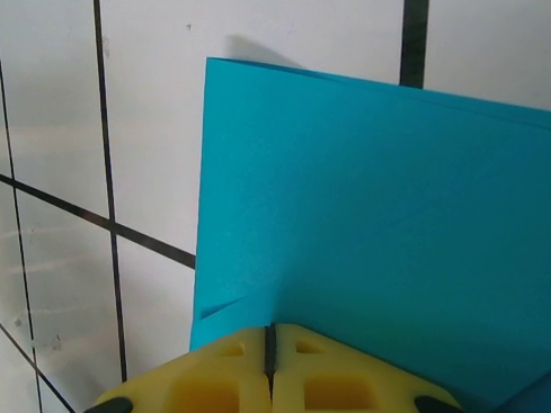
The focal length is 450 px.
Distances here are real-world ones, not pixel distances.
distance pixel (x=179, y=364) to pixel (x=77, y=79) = 4.3 inches
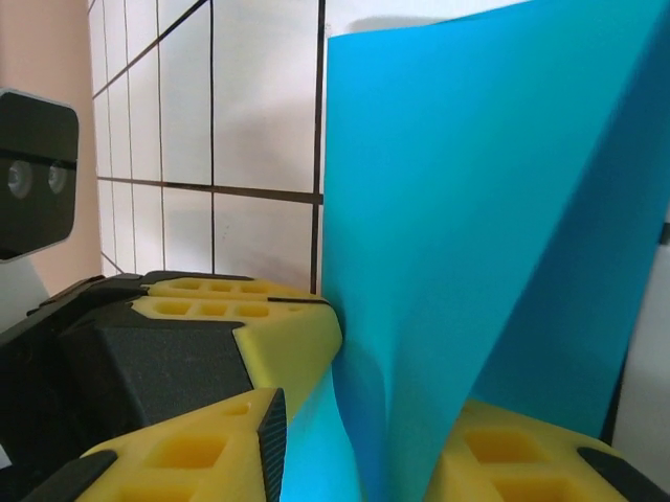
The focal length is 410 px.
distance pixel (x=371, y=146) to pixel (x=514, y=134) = 1.7 inches
